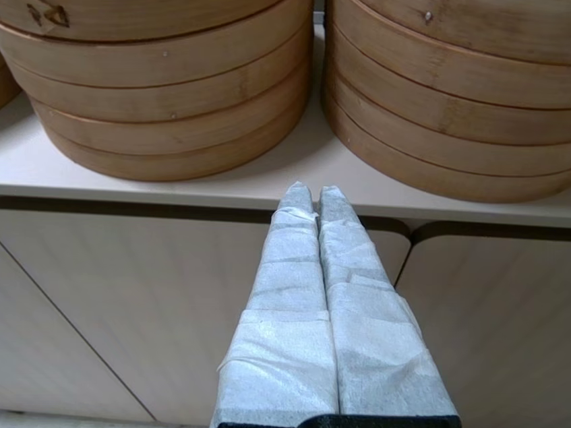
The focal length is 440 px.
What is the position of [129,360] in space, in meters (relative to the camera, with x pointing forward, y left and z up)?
(0.754, 0.270, -0.256)

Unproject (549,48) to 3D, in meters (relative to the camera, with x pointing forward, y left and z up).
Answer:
(0.261, -0.155, 0.097)

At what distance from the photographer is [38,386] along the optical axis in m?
0.950

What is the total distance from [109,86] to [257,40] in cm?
11.0

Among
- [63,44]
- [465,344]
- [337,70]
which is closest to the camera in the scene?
[63,44]

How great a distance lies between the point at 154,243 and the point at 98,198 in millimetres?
76

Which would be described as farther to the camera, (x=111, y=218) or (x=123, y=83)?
(x=111, y=218)

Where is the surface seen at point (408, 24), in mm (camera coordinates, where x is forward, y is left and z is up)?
(290, -80, 123)

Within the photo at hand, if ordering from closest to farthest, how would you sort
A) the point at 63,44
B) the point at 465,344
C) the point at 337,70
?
the point at 63,44, the point at 337,70, the point at 465,344

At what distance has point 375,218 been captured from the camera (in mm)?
399

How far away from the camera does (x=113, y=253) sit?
1.509ft

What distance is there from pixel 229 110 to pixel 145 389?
2.491ft

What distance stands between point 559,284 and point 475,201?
0.158 m

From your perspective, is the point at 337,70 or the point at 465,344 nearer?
the point at 337,70

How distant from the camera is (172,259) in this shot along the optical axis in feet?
1.514

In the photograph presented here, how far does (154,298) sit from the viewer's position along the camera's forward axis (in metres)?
0.541

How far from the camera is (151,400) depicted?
0.978 m

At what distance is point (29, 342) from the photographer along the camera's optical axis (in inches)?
28.24

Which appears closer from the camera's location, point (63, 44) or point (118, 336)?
point (63, 44)

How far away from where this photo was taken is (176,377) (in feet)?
2.670

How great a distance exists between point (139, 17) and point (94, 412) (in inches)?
45.17

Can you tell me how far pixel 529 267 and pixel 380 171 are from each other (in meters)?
0.179

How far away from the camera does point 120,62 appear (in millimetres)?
291
